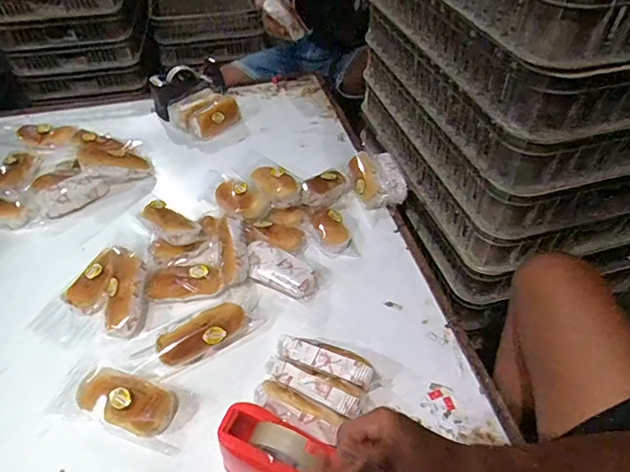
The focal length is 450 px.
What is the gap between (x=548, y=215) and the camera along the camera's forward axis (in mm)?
678

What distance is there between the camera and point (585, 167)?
2.005ft

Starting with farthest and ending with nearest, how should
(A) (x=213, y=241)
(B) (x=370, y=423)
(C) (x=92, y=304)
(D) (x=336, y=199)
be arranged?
1. (D) (x=336, y=199)
2. (A) (x=213, y=241)
3. (C) (x=92, y=304)
4. (B) (x=370, y=423)

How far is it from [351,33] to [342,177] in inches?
21.01

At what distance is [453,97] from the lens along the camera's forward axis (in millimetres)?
706

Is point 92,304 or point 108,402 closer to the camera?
point 108,402

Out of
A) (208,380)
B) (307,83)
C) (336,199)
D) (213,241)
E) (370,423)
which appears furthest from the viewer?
(307,83)

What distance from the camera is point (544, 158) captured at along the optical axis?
1.948 ft

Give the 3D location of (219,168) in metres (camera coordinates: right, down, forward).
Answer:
(-0.218, -0.154, 1.013)

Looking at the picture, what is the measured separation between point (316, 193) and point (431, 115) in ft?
0.860

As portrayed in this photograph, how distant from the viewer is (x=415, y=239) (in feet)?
2.984

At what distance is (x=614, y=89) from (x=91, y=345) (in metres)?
0.834

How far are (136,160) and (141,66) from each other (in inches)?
31.40

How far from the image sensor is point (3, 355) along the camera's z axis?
0.734 m

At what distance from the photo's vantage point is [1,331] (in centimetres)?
76.6

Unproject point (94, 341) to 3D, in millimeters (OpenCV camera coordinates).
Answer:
(-366, 175, 740)

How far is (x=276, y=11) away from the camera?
1067 mm

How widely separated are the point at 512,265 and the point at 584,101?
293 mm

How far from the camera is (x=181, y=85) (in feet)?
4.139

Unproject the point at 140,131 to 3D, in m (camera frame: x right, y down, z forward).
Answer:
(-0.498, -0.298, 1.267)

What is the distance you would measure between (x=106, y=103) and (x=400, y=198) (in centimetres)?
96.8

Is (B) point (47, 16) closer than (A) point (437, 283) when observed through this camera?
No

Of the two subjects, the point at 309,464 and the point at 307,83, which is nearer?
the point at 309,464
